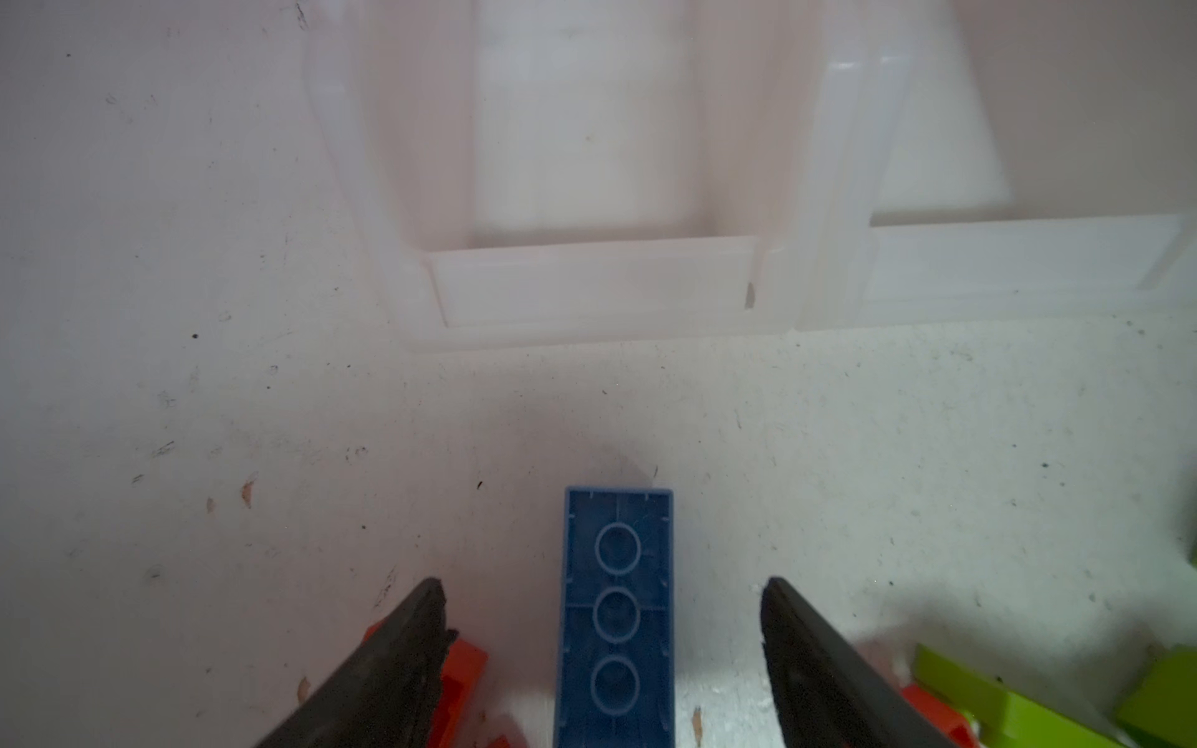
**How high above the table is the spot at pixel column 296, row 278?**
0.0cm

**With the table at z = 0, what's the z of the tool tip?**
4.7cm

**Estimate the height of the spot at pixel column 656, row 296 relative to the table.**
3.5cm

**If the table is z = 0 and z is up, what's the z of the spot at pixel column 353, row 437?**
0.0cm

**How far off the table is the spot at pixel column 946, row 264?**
4.0cm

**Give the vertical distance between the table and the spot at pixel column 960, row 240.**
4.4cm

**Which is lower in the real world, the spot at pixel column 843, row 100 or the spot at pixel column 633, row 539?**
the spot at pixel column 633, row 539

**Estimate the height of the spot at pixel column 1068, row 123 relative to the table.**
3.1cm

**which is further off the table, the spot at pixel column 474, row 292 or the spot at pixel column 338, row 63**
the spot at pixel column 338, row 63

